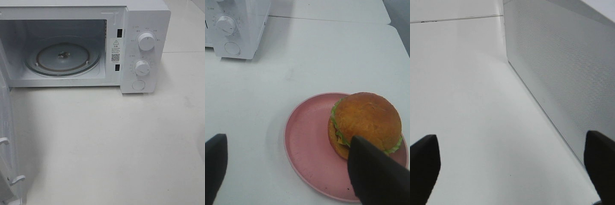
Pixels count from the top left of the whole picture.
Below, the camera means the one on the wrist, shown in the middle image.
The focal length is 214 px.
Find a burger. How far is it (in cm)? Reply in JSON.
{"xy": [366, 124], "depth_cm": 30.7}
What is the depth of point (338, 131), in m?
0.344
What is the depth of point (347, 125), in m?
0.326
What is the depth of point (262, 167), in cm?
36.3
